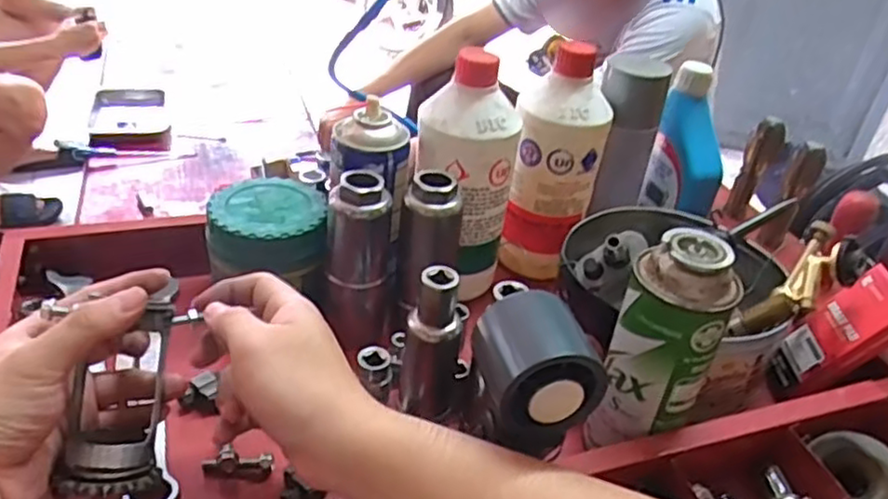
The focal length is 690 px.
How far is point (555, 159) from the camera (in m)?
0.60
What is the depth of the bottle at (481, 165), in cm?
59.6
